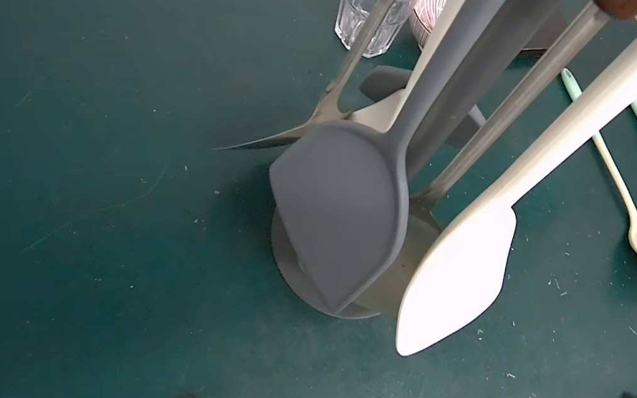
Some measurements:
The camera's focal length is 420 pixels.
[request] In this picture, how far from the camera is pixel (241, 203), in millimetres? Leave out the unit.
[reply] 376
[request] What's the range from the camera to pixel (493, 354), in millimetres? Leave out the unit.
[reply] 364
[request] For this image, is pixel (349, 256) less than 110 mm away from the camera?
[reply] no
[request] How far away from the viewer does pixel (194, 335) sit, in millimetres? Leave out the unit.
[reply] 330
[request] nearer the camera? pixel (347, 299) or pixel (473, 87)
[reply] pixel (473, 87)
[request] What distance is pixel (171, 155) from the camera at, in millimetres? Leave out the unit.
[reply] 381
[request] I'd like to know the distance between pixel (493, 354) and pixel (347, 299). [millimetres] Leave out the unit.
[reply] 203
